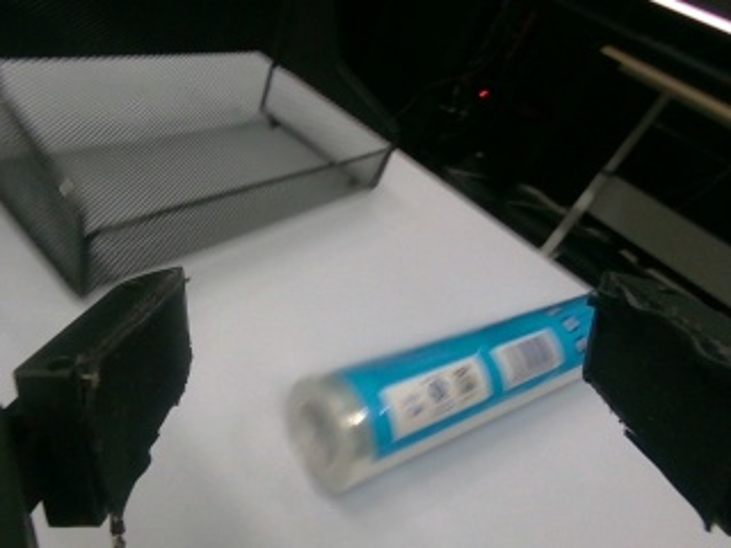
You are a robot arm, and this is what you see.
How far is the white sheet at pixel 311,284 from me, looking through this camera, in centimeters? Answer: 38.1 cm
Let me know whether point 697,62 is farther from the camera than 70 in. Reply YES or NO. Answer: NO
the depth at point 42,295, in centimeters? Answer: 28.4 cm
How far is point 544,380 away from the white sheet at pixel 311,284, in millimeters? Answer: 177 mm
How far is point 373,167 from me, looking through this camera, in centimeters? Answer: 47.3 cm
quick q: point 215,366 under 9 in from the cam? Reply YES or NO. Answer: NO
